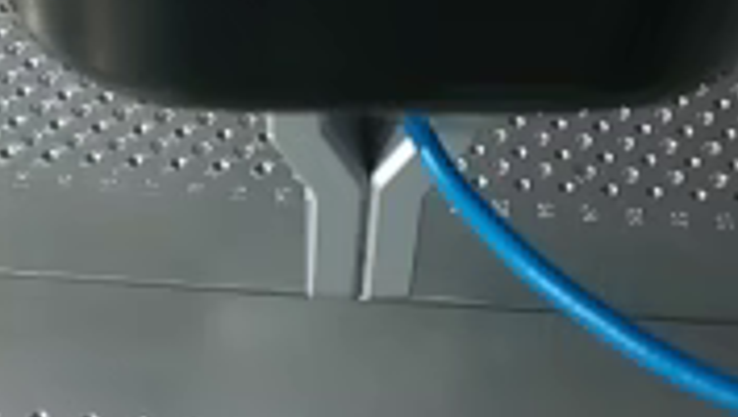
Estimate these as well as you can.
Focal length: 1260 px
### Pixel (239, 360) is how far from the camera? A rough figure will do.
Maybe 515 millimeters.

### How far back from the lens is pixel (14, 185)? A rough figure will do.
Pixel (14, 185) sits about 565 millimeters away.

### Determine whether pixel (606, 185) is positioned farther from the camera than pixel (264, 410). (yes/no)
Yes

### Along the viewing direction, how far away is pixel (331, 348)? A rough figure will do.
About 523 millimeters.

